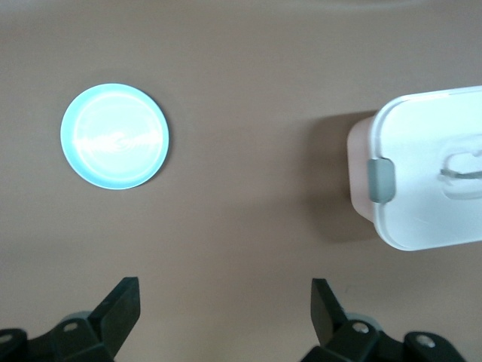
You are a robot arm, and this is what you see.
Which gripper-frame move puts the fingers right at the blue plate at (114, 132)? A rough figure will do.
221mm to the left, 123mm up and 369mm forward, relative to the hand.
